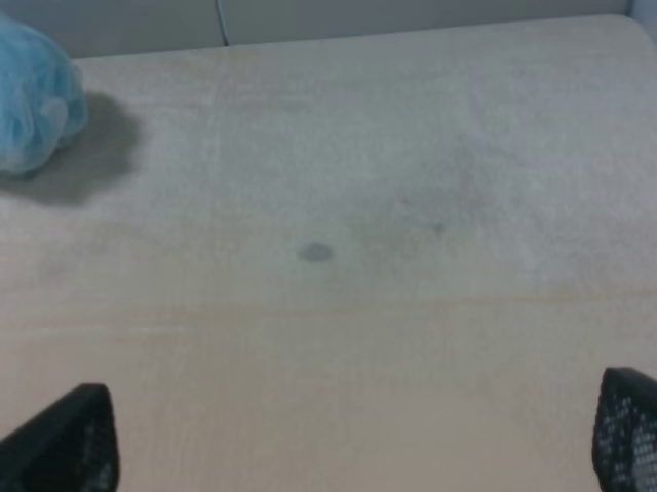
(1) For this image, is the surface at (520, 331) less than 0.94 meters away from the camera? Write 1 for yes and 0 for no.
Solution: 1
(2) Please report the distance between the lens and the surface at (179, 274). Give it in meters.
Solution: Roughly 0.468 meters.
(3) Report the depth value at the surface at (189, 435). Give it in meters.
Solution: Roughly 0.383 meters.
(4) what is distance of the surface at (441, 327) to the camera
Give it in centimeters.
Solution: Roughly 42.5 centimeters.
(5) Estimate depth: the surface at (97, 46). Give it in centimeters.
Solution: Roughly 67.5 centimeters.
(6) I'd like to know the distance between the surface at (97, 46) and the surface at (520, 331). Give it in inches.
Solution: Roughly 20.9 inches.
